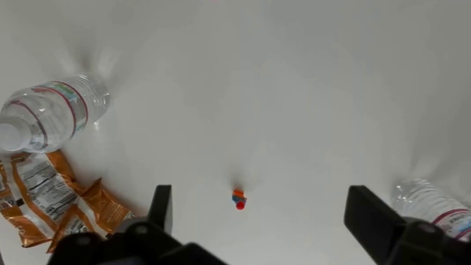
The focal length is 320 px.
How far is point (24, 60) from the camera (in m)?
0.440
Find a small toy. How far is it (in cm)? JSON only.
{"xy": [239, 199], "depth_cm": 48.0}
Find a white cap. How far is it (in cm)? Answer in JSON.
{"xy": [11, 129], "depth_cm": 26.9}
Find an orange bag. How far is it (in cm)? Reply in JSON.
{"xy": [27, 182], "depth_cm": 47.2}
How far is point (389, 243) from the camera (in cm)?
12.5
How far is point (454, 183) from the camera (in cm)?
48.5
